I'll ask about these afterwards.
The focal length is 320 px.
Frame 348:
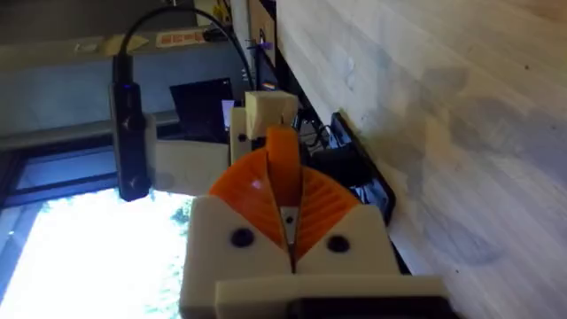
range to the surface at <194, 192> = 0.34 m
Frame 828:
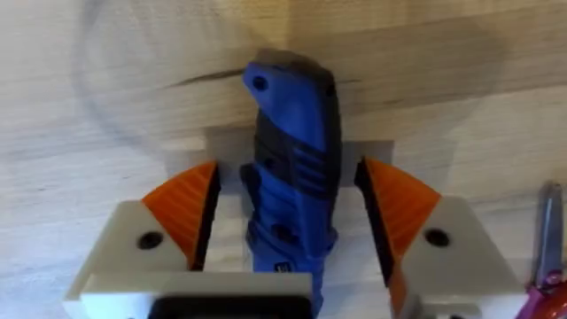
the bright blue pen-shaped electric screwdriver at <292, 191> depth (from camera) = 0.17 m
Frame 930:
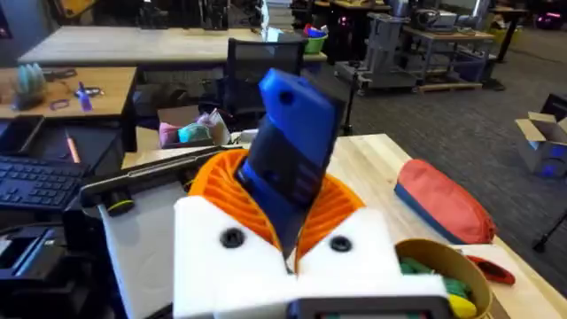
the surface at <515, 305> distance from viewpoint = 0.47 m
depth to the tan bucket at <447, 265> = 0.50 m
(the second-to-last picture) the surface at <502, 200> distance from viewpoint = 0.24 m
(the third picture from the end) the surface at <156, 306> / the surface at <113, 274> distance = 0.43 m
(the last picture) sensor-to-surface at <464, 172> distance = 2.72 m
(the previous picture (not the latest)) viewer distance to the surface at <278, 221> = 0.18 m
